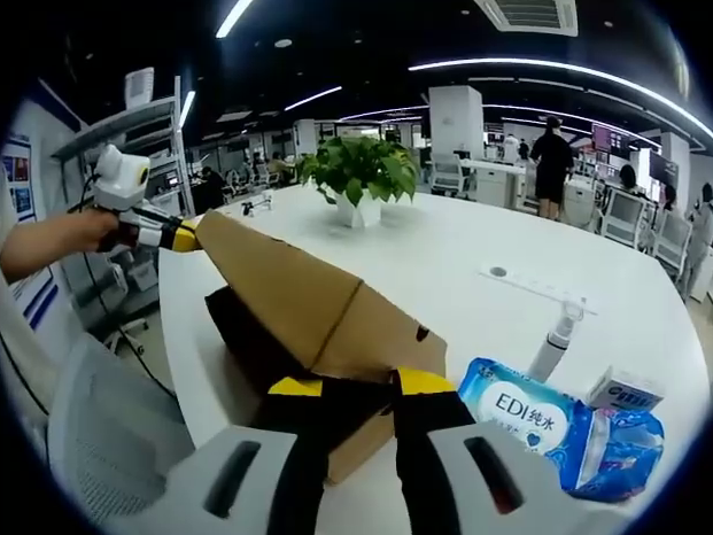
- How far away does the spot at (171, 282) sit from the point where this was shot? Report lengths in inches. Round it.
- That's 22 in.
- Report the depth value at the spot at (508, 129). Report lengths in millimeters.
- Somewhere near 4705 mm.
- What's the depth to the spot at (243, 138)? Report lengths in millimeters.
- Estimated at 5405 mm.
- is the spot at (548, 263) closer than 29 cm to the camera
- nope
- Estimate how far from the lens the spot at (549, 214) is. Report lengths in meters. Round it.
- Depth: 1.96 m.
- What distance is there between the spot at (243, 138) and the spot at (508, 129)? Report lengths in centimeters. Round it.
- It's about 713 cm.
